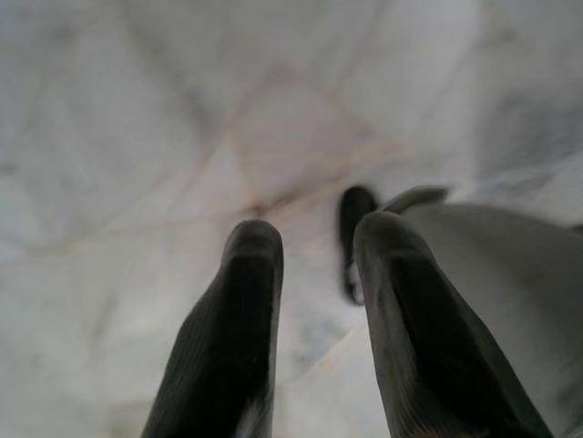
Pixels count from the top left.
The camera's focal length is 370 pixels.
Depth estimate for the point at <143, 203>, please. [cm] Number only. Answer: 65.2
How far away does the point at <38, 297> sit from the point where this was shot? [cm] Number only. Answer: 76.2
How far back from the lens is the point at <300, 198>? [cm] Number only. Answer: 62.6
